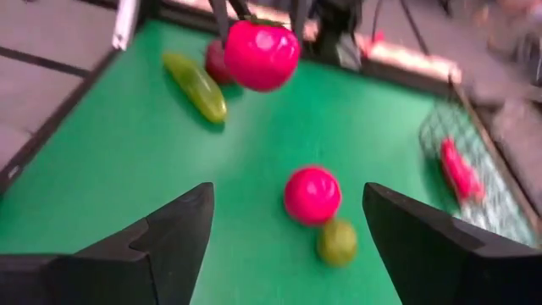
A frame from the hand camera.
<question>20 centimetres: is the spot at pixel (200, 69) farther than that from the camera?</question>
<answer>yes</answer>
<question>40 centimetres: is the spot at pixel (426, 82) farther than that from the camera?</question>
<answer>yes</answer>
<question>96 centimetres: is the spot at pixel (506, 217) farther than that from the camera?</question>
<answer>no</answer>
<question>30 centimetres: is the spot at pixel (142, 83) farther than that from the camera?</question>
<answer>yes</answer>
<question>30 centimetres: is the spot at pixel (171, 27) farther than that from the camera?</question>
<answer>yes</answer>
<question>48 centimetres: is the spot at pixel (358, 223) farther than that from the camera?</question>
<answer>no</answer>
